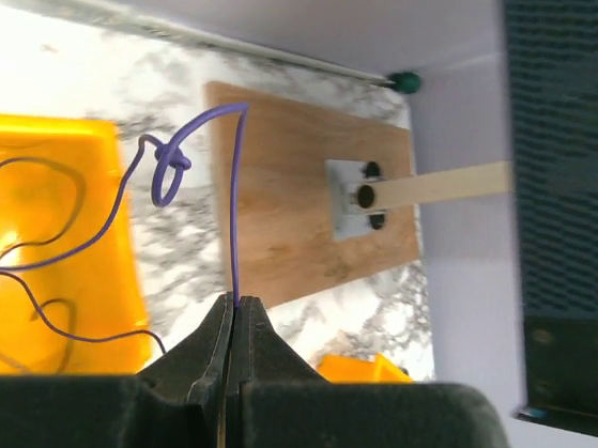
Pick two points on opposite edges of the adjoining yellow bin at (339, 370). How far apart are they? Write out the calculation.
True span ≈ 9.5 cm
Opposite edges: (318, 367), (399, 367)
Span in pixels = 399 − 318 = 81 px
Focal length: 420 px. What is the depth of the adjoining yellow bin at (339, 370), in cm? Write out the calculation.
Distance from the camera = focal length × true span / span in pixels = 420 × 9.5 / 81 = 49.3 cm
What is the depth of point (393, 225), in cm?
65.0
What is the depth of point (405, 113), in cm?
72.4
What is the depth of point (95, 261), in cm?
25.6
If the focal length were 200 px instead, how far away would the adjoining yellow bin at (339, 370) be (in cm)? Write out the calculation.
Distance from the camera = focal length × true span / span in pixels = 200 × 9.5 / 81 = 23.5 cm
